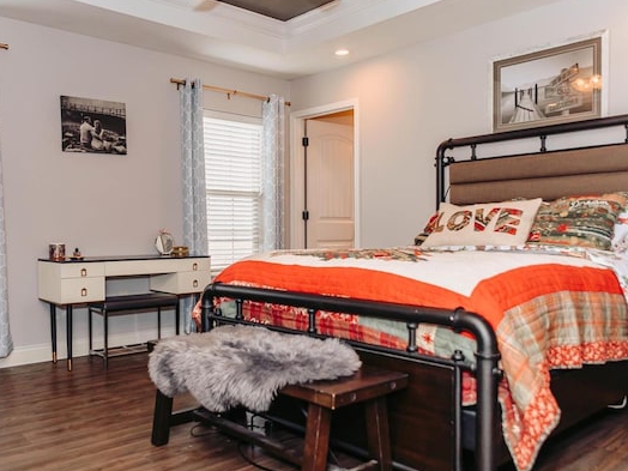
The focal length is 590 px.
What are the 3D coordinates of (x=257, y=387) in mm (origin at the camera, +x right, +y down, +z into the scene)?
(-195, 520, 2001)

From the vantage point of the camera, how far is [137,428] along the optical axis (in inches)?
112

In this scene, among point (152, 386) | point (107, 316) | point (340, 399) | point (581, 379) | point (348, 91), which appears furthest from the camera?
point (348, 91)

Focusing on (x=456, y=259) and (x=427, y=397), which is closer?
(x=427, y=397)

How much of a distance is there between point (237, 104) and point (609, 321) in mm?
3939

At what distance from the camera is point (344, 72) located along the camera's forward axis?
5.53 metres

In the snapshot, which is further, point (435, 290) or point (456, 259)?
point (456, 259)

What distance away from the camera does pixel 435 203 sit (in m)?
4.76

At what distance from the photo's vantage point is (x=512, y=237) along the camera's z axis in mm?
3439

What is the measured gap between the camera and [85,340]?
459cm

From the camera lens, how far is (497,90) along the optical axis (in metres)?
4.36

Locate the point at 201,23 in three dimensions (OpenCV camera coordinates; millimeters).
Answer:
(-871, -1647, 4596)

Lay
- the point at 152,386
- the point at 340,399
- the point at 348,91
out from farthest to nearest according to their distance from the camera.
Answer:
1. the point at 348,91
2. the point at 152,386
3. the point at 340,399

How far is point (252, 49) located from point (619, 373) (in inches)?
146

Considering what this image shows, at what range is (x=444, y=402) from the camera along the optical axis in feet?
6.60

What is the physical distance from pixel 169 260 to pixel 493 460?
3250 millimetres

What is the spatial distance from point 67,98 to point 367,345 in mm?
3373

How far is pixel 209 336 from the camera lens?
8.21 feet

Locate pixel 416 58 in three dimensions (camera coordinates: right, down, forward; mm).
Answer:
(843, -1461, 4912)

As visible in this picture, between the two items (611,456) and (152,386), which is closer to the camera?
(611,456)

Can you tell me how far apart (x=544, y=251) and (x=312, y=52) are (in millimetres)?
2930

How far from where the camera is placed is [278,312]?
277cm

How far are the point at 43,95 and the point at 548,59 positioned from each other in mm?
3637
